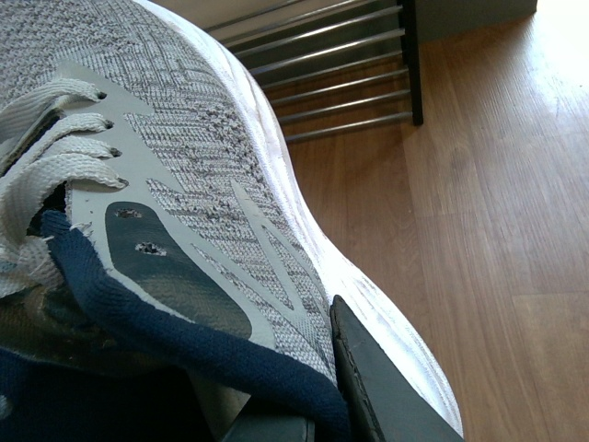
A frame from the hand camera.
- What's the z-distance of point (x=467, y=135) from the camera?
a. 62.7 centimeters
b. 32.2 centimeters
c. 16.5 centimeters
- a
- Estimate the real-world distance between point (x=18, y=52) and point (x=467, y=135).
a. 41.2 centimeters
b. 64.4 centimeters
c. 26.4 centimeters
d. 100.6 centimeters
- b
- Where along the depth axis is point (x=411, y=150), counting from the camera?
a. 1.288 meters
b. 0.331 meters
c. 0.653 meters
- c
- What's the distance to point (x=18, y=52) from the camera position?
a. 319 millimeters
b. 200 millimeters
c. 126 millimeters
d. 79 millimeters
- c
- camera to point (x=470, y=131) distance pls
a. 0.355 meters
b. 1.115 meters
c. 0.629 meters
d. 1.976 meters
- c
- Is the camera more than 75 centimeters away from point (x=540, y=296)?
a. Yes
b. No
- b
